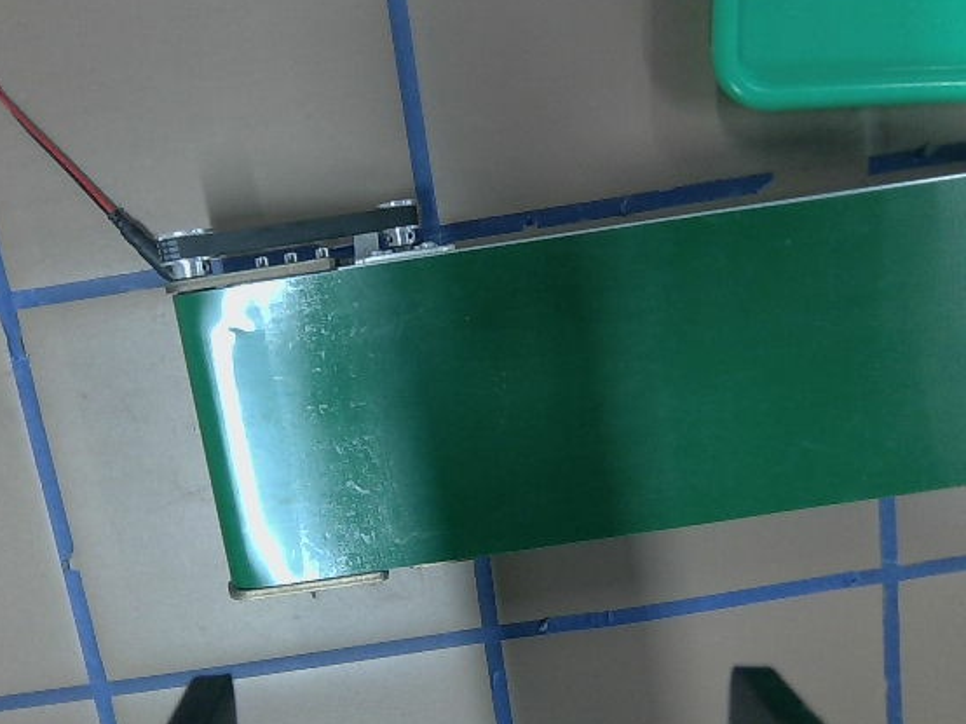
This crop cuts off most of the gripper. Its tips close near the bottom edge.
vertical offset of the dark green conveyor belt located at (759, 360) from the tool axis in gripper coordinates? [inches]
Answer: 2.0 in up.
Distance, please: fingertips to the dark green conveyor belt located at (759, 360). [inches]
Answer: 11.0 in.
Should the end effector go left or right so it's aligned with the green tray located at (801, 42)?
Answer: Right.
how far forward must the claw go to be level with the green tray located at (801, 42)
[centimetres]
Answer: 28.8 cm.
